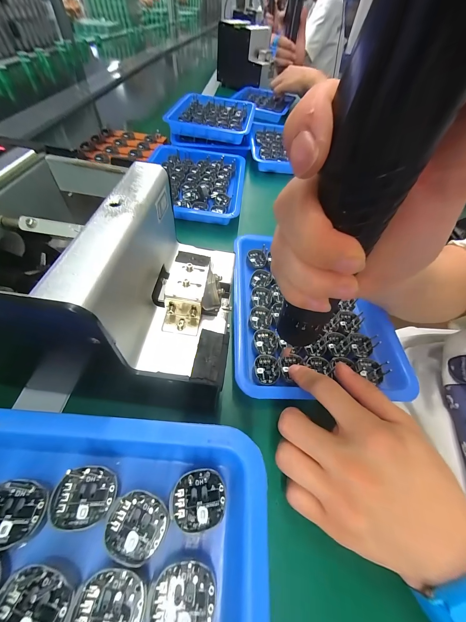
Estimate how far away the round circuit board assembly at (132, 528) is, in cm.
11.0
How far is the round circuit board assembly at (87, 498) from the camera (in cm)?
11.5
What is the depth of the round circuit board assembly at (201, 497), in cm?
12.0
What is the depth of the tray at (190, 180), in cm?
41.2
